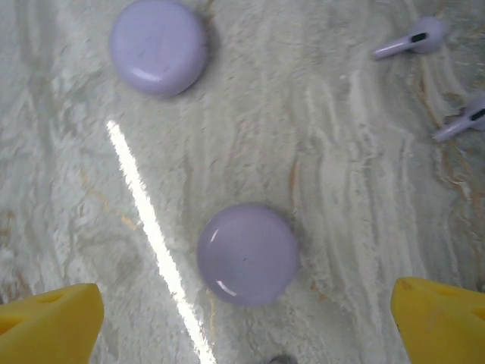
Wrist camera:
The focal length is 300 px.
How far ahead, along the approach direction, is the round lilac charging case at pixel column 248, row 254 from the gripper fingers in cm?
4.4
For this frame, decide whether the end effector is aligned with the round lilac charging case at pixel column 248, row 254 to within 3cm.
Yes
